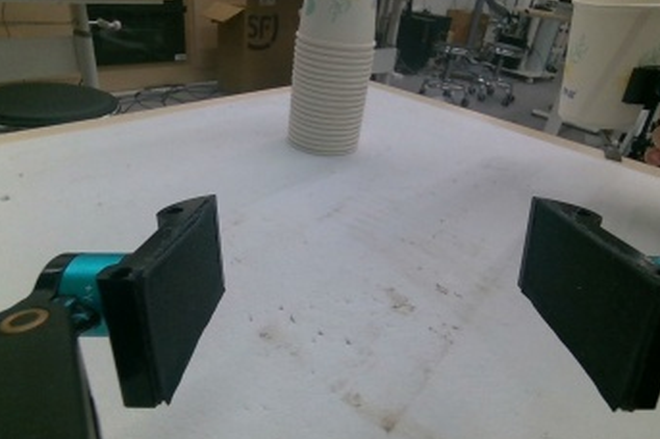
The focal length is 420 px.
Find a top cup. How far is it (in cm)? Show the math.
Pixel: (339, 10)
Endpoints: (301, 15), (374, 15)
Apparent size = 374 - 301 = 73 px
Real size: about 6.2 cm
Depth = focal length * real size / apparent size = 420 * 6.2 / 73 = 35.7 cm
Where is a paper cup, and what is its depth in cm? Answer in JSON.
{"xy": [628, 27], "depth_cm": 26.2}
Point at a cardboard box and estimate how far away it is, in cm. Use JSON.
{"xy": [256, 18], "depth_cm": 244.7}
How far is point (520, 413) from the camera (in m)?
0.181
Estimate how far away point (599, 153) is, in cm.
53.2
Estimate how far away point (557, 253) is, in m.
0.093
